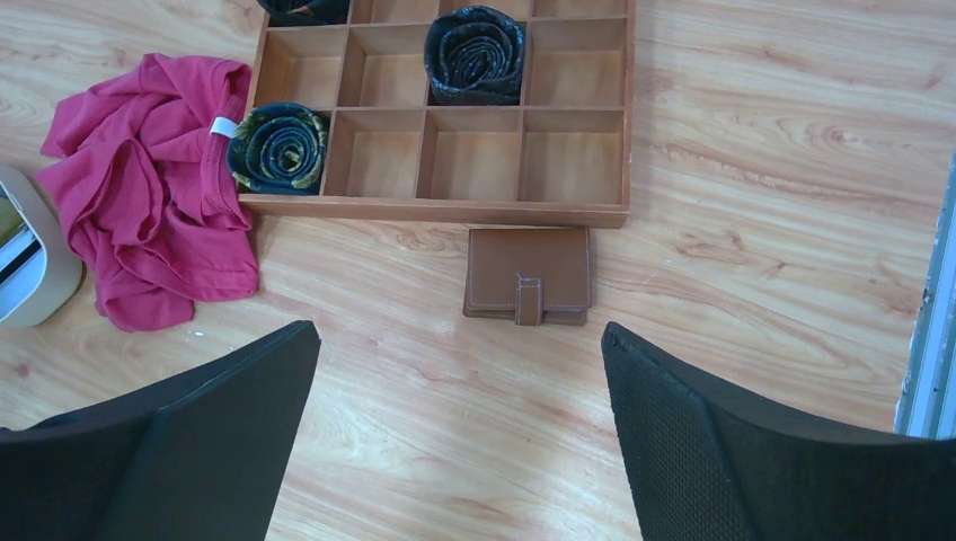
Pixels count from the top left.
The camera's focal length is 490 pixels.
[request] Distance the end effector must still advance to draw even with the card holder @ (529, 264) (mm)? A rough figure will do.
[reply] 185 mm
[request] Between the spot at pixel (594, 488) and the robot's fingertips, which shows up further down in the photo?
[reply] the spot at pixel (594, 488)
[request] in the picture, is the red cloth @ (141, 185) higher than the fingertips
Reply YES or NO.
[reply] YES
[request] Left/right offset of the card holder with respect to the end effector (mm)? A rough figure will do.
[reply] 52 mm to the right
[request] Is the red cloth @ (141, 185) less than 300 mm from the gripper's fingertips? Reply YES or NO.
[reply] NO
